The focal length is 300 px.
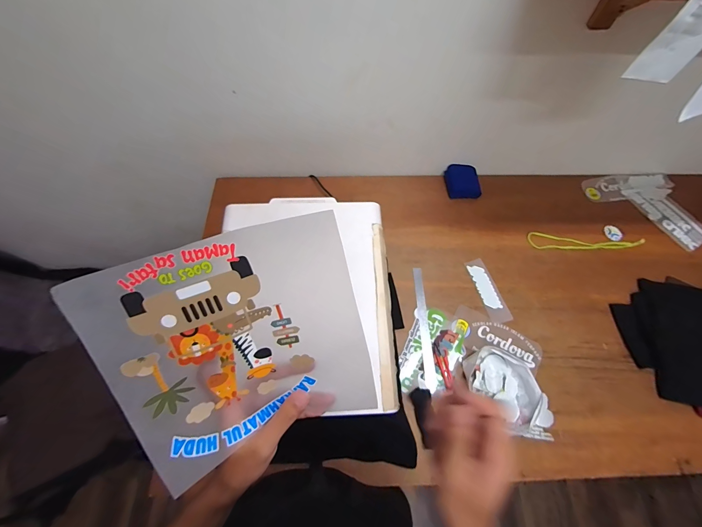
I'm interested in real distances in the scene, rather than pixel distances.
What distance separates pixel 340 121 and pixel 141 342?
2.860 ft

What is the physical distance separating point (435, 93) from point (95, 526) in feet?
6.537

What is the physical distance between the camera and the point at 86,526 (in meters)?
1.157

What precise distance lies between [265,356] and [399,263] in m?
0.673

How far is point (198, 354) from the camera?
25.9cm

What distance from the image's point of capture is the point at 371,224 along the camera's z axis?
0.765 meters

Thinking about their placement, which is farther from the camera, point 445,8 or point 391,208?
point 391,208

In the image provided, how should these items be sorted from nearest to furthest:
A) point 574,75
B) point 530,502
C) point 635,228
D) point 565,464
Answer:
point 565,464 < point 574,75 < point 635,228 < point 530,502

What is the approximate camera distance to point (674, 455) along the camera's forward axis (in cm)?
71.8

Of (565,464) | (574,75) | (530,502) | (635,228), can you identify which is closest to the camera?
(565,464)

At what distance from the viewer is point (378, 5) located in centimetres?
71.2

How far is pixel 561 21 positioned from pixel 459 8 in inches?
10.81

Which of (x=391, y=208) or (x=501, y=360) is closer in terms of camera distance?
(x=501, y=360)

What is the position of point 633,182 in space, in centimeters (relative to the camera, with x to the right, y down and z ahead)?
(103.1, -29.6, 109.3)

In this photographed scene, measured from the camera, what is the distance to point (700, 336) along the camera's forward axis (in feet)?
2.469

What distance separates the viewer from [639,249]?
0.963 metres

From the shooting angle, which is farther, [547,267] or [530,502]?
[530,502]

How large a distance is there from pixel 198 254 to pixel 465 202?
970 mm

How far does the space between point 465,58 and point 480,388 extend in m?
0.895

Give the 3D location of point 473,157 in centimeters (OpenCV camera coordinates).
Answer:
(43.9, -38.0, 107.5)

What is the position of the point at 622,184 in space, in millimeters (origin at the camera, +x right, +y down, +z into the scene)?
(991, -287, 1092)

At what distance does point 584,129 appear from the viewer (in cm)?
101.3

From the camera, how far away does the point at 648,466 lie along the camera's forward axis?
0.703 metres
